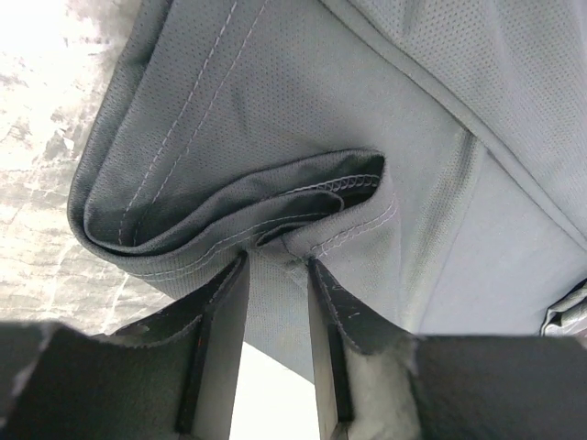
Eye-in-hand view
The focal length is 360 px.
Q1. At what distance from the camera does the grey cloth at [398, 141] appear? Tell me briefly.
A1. 134mm, roughly.

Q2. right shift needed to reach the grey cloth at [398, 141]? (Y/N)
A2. Y

